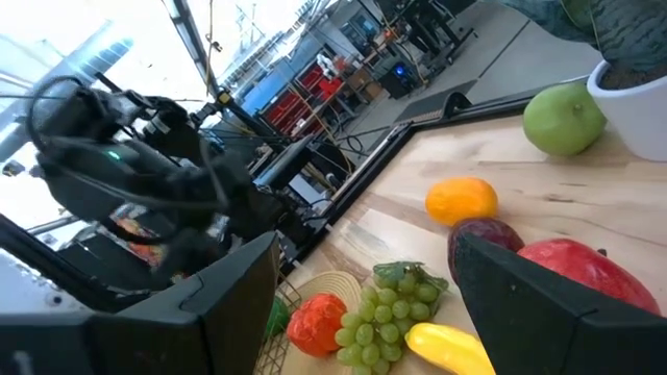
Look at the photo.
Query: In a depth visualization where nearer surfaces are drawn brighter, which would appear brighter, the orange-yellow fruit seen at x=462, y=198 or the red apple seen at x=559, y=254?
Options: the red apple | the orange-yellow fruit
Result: the red apple
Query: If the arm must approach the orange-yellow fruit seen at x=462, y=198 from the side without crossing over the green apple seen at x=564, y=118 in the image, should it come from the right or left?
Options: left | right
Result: left
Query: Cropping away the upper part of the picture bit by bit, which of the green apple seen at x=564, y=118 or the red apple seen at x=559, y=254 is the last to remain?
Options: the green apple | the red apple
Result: the red apple
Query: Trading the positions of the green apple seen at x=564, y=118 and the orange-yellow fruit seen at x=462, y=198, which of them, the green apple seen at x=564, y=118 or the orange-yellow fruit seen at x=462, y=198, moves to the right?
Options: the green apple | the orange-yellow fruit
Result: the orange-yellow fruit
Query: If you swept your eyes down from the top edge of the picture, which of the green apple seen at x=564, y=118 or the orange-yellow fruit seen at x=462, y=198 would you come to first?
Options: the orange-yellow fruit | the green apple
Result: the green apple
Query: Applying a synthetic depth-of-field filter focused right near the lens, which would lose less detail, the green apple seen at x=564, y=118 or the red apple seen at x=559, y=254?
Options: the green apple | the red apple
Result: the red apple
